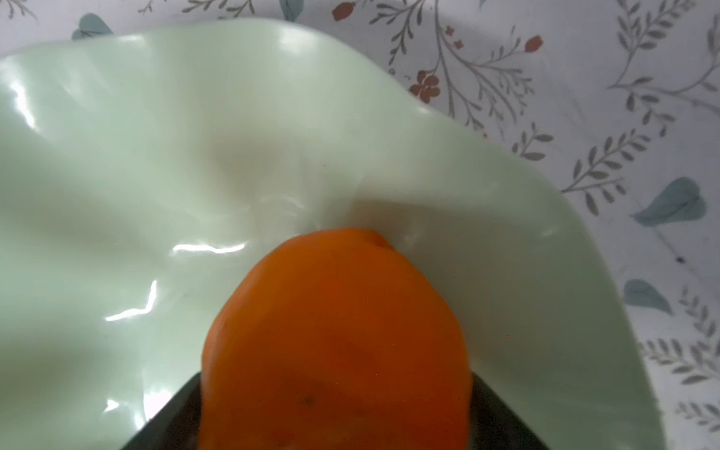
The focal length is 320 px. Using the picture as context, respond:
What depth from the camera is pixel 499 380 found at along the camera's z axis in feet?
0.254

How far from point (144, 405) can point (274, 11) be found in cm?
16.6

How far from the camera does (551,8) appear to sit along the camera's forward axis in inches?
5.61

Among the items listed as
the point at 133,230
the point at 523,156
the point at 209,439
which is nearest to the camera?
the point at 209,439

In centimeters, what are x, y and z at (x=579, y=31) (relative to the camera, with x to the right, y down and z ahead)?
(9.5, -8.0, 14.4)

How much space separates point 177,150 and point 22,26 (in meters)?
0.114

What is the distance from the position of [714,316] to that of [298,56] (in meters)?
0.196

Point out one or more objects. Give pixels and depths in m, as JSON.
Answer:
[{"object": "pale green fruit bowl", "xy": [94, 177], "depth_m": 0.094}, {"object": "big orange", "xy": [335, 326], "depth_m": 0.074}]

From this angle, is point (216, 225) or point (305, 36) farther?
point (216, 225)

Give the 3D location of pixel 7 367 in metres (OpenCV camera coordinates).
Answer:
(-0.119, 0.045, 0.101)

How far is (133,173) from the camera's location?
98 mm

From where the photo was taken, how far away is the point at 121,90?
0.078m

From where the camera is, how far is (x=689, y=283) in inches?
5.90

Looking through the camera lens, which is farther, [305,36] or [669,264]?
[669,264]

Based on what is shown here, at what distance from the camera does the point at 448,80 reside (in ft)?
0.460

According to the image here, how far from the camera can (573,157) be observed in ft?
0.476

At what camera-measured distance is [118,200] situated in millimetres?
102

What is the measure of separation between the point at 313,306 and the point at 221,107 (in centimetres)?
5.6
